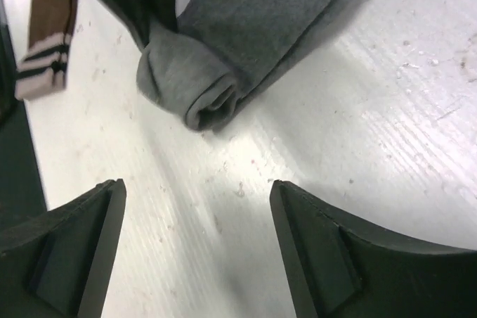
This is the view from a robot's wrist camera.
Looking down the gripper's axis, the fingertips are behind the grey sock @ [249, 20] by 3.7 inches.
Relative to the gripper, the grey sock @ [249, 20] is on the right.
